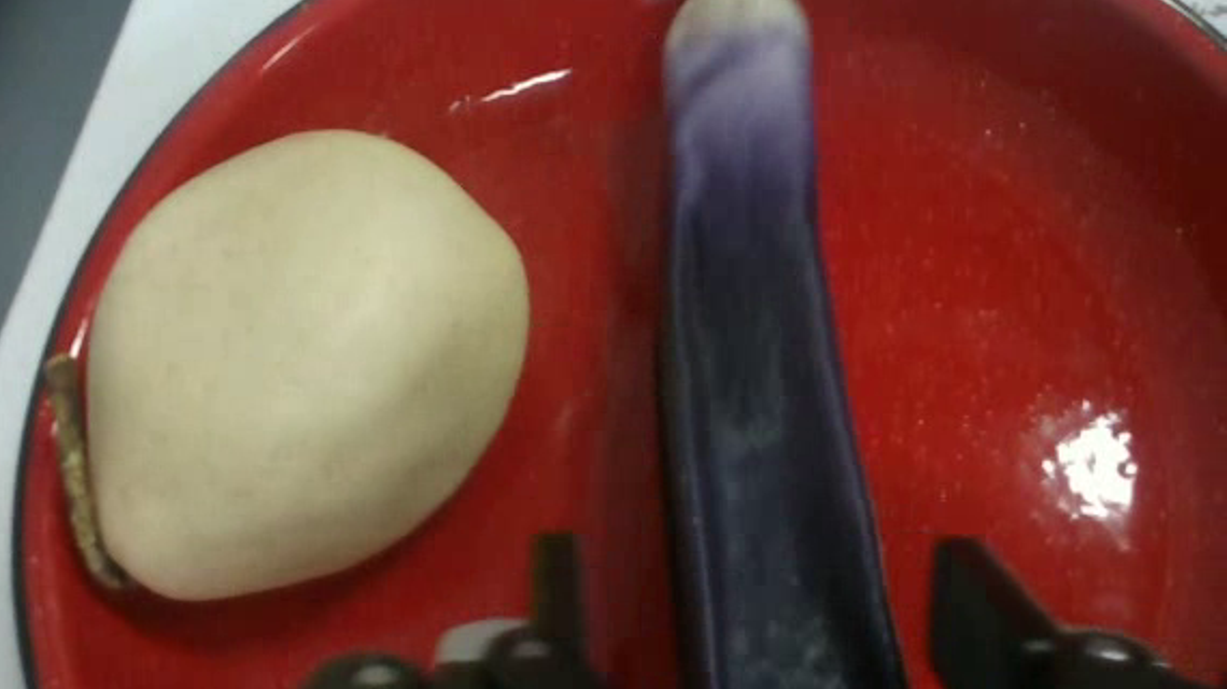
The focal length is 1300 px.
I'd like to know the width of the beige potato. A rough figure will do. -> Roughly 9 cm.
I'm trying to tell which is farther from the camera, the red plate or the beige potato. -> The red plate.
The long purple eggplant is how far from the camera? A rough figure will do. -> Roughly 22 cm.
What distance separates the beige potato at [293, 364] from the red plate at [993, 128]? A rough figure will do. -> Roughly 15 cm.
